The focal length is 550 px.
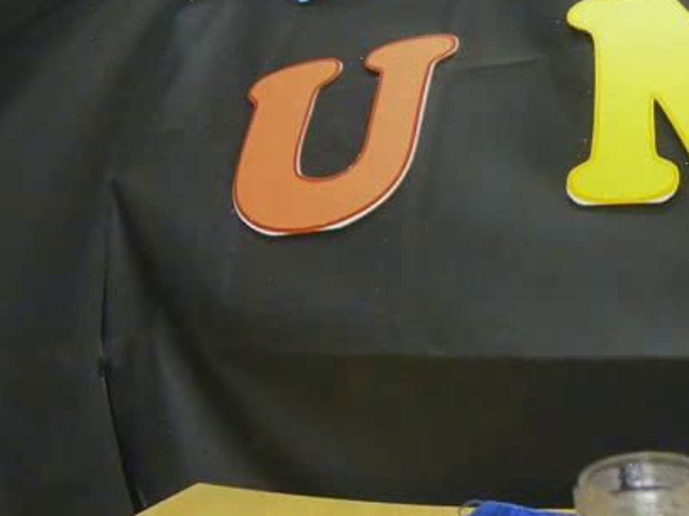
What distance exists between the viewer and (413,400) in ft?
1.781

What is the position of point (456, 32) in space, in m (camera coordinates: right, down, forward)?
(0.095, -0.304, 0.592)

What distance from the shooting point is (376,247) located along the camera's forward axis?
58.1 centimetres

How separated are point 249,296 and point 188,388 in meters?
0.175

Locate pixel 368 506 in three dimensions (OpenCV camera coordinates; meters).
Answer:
(0.007, 0.281, 0.508)

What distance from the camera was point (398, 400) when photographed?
0.552m

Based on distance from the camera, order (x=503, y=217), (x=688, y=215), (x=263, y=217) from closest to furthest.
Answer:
(x=688, y=215) → (x=503, y=217) → (x=263, y=217)

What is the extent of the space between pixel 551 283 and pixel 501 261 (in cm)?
5.5

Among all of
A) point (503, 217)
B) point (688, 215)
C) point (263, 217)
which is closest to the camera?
point (688, 215)

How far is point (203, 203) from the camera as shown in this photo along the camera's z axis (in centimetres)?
73.0

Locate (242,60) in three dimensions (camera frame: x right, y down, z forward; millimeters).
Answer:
(-190, -335, 769)

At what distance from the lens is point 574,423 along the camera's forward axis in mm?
451

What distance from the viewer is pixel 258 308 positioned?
2.150ft

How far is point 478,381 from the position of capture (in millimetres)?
506

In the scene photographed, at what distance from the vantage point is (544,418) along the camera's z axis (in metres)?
0.468

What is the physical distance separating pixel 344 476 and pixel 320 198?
1.167 feet

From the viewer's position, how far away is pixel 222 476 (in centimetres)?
67.3

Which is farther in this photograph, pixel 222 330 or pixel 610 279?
pixel 222 330

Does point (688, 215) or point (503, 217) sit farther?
point (503, 217)

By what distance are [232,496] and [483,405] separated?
0.325m

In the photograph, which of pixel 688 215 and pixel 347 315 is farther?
pixel 347 315

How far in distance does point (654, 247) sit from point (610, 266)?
0.148 ft

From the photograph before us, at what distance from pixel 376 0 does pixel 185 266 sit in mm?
456
